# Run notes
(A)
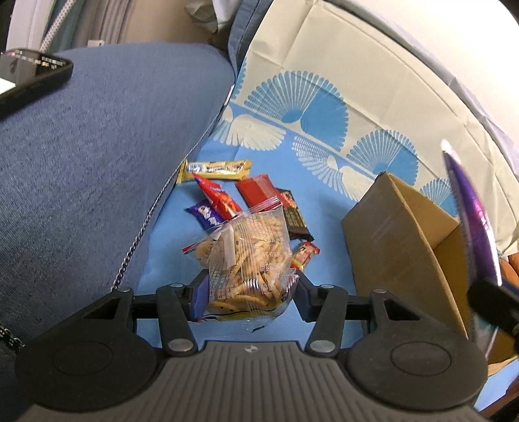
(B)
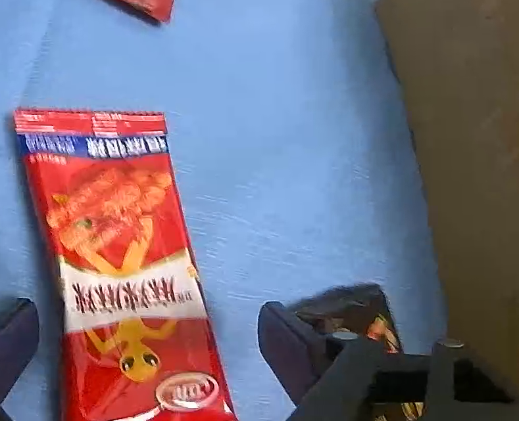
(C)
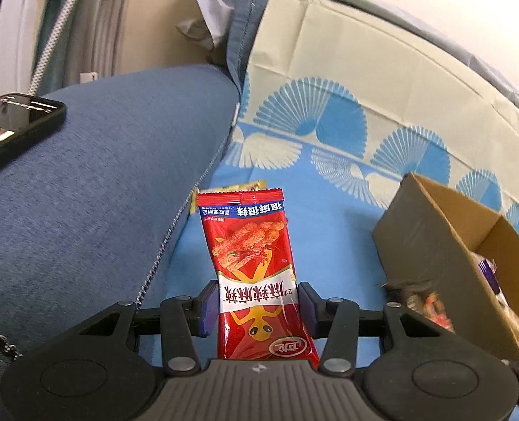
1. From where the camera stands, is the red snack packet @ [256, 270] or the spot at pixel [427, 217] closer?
red snack packet @ [256, 270]
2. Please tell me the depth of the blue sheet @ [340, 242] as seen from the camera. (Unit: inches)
15.4
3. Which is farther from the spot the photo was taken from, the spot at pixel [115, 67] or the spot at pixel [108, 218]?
spot at pixel [115, 67]
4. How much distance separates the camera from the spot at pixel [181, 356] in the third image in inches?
2.4
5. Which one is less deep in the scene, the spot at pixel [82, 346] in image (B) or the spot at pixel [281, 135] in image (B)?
spot at pixel [82, 346] in image (B)
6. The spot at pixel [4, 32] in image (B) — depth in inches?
7.9
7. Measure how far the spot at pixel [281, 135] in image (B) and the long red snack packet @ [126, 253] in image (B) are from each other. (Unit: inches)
4.6
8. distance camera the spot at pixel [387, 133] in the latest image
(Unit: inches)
23.6
